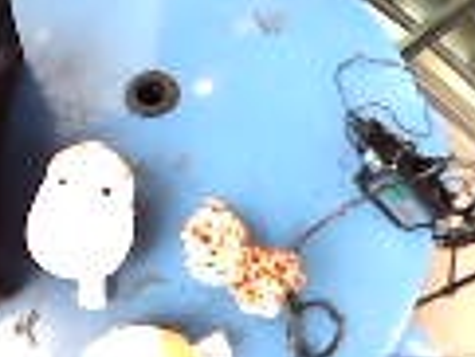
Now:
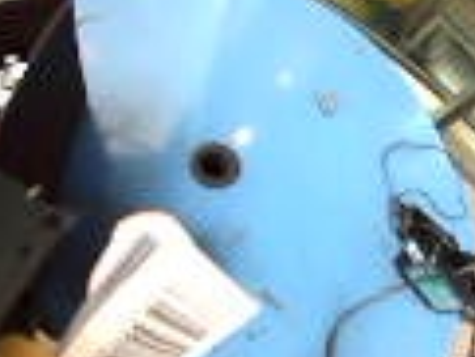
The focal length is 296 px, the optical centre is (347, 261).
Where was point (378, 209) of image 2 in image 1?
[335, 126]
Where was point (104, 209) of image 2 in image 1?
[39, 148]
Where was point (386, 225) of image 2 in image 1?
[345, 141]
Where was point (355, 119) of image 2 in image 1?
[304, 37]
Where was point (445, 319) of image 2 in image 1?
[415, 237]
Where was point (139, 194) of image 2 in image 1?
[74, 130]
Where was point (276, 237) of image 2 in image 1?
[223, 159]
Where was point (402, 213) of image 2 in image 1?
[359, 126]
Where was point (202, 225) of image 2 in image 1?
[139, 154]
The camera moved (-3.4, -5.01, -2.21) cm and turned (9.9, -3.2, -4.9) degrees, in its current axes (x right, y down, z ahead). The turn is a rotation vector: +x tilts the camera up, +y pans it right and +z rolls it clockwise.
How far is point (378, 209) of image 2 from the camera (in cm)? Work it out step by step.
Match in image 1: (335, 126)
Lens distortion: too large to triangulate
Depth ~ 52.6 cm
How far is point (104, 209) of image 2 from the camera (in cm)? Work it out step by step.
Match in image 1: (39, 148)
Lens distortion: too large to triangulate
Depth ~ 30.9 cm
